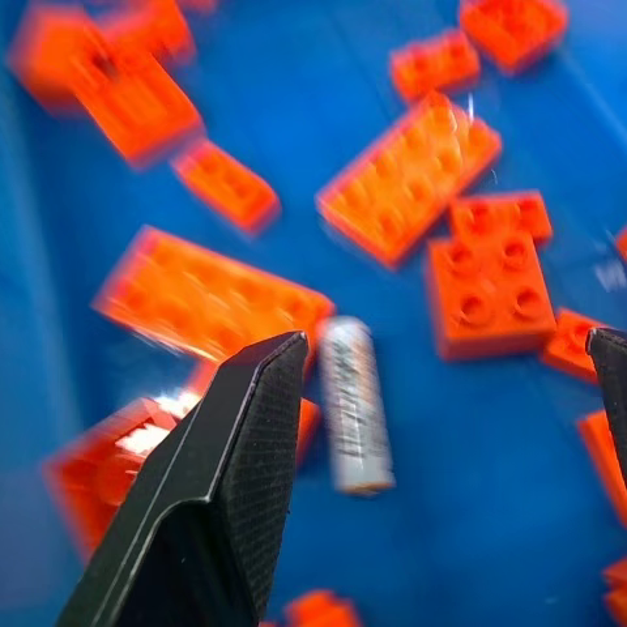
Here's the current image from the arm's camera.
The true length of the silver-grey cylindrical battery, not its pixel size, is 50 mm.
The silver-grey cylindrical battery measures 16 mm across.
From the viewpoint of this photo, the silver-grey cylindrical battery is 137 mm away.
